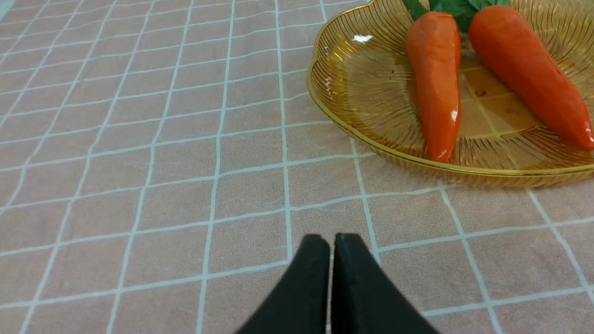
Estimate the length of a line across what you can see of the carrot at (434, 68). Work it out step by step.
True span ≈ 3.1 cm
Edges: (415, 72), (459, 64)
Span in pixels = √((459 − 415)² + (72 − 64)²) = 45 px
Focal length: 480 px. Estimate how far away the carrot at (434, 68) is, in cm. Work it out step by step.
Distance = focal length × true span ÷ span in pixels = 480 × 3.1 ÷ 45 = 33.1 cm
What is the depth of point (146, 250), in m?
0.28
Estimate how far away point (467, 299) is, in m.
0.23
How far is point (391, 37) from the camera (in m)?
0.40
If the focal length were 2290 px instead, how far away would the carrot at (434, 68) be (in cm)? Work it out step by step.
Distance = focal length × true span ÷ span in pixels = 2290 × 3.1 ÷ 45 = 157.8 cm
